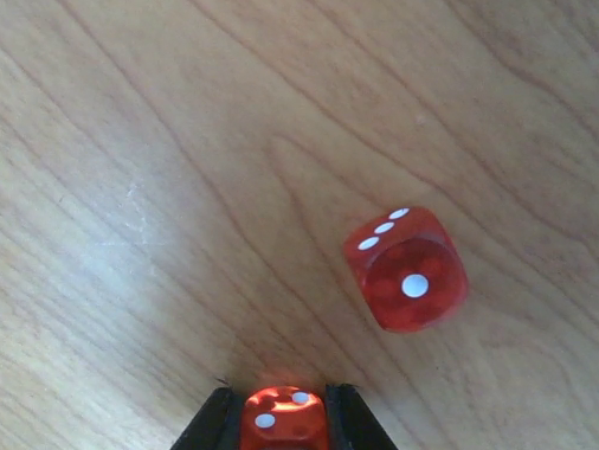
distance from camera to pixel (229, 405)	3.5 inches
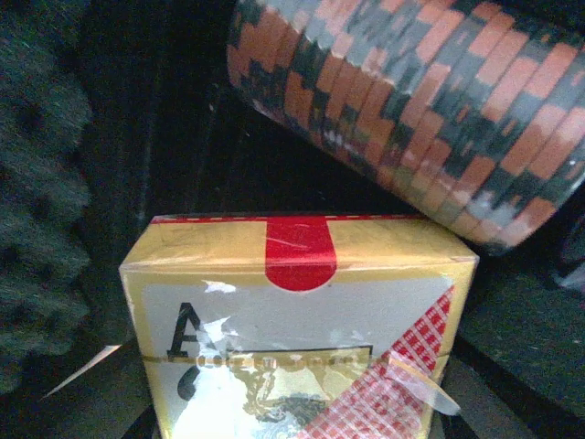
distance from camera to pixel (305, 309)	2.6 inches
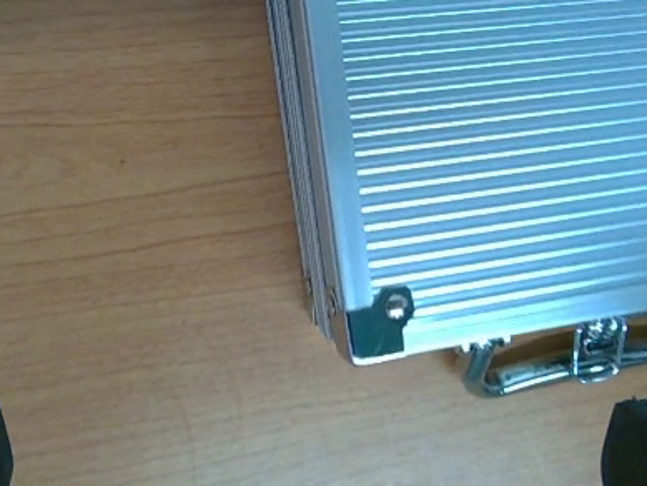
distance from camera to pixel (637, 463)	3.5 inches
